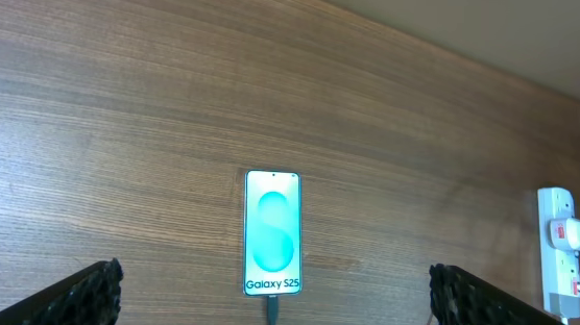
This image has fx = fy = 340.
Operator: What is the depth gap between the gripper fingertips and the phone, along the approach direction only? Use cm.
Robot: 27.1 centimeters.
Operator: Could you work out how far sideways the hand has to go to line up with the phone? Use cm.
Robot: Left by 1.0 centimeters.
